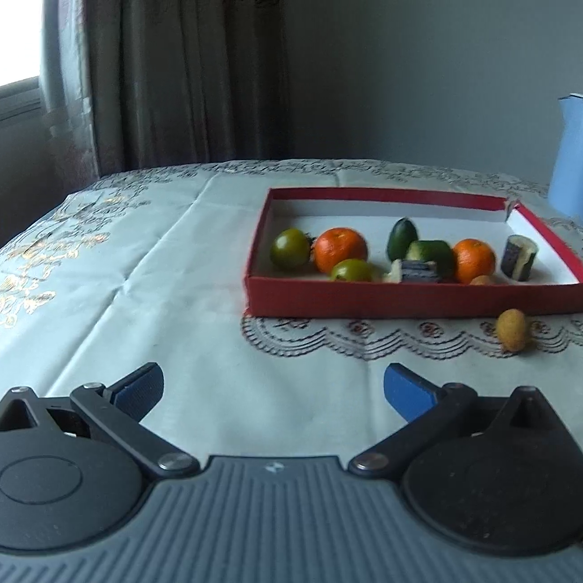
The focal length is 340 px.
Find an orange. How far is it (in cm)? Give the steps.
Location: (341, 243)
Edge pixels: (313, 257), (363, 239)
Apparent span = √((363 - 313)² + (257 - 239)²) = 53 px
Physical span ≈ 4.4 cm
Depth = focal length · physical span / apparent span = 340 · 4.4 / 53 = 28.2 cm
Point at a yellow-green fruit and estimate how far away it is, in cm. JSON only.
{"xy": [511, 326], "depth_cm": 18.5}
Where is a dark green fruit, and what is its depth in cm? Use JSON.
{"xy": [404, 233], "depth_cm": 27.2}
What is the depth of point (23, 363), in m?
0.197
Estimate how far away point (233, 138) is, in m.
0.980
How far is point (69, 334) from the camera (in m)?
0.225
